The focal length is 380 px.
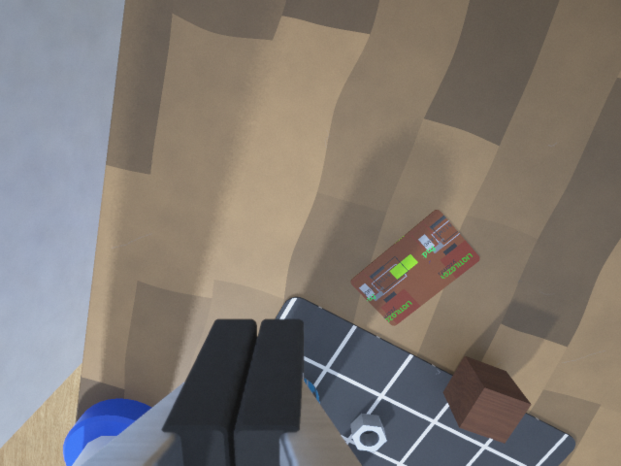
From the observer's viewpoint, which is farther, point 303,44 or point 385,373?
point 385,373

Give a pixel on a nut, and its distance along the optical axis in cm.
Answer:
(370, 438), 33.1 cm

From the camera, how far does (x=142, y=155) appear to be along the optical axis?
27.1 centimetres

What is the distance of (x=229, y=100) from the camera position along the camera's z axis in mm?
260

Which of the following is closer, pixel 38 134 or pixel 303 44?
pixel 303 44

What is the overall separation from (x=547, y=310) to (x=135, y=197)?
1.075 feet

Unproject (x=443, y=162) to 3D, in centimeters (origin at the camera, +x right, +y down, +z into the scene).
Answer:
(9.4, -5.0, 27.0)

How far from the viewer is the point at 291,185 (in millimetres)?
276

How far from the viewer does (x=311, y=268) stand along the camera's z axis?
0.294 meters

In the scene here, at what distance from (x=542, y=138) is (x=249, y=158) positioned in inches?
8.03

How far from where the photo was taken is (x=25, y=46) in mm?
530

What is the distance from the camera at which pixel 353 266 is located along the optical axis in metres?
0.293

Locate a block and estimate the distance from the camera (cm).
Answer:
[485, 400], 27.8 cm

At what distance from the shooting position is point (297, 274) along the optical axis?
0.296m

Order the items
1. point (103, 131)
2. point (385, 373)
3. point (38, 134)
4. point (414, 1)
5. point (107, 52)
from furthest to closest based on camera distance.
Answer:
point (103, 131), point (107, 52), point (38, 134), point (385, 373), point (414, 1)

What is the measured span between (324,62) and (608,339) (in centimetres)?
31.0

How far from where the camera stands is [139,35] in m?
0.249

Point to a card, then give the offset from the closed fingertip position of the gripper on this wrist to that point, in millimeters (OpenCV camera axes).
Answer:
(415, 268), offset (93, -4, 199)

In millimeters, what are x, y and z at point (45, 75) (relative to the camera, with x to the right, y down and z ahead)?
(-403, -239, 581)

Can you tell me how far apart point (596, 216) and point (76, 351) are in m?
1.052
